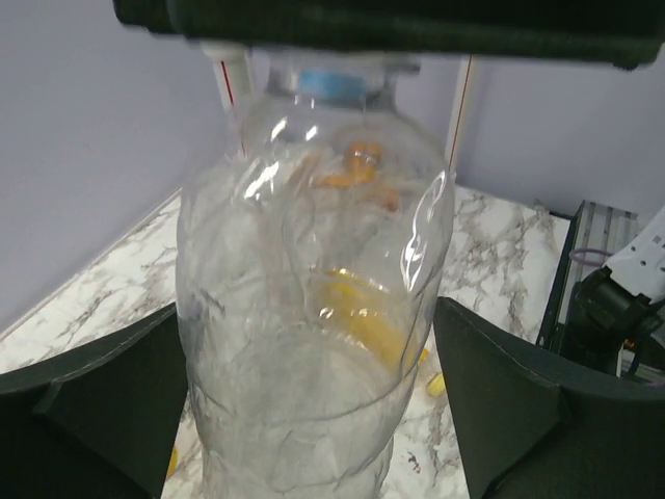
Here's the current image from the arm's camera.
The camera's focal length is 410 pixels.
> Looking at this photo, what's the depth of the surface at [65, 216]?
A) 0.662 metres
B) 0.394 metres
A
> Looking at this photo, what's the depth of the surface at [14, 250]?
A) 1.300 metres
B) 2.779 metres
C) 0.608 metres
C
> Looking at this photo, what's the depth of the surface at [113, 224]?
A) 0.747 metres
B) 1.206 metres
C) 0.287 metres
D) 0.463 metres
A
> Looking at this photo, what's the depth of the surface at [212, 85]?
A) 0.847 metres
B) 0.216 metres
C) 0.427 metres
A
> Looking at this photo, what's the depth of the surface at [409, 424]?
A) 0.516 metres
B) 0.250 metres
A
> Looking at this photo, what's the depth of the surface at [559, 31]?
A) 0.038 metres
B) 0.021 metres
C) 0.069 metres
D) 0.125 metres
C
